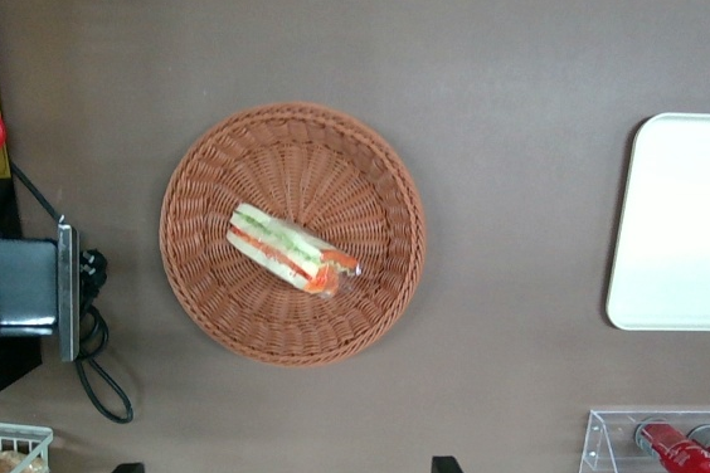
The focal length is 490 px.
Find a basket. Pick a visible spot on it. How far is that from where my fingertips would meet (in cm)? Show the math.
Where the fingertips would meet: pixel (321, 457), depth ≈ 16.3 cm
Basket: pixel (209, 294), depth ≈ 58.1 cm
Forward = object depth − fingertip depth = 58.1 − 16.3 = 41.8 cm
Right of the fingertips ≈ -16.4 cm
Down from the fingertips ≈ -6.0 cm
Distance = √(forward² + right² + down²) = √(41.8² + (-16.4)² + (-6.0)²) = 45.3 cm
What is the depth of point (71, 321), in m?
0.51
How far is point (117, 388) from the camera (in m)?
0.61
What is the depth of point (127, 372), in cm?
62.6
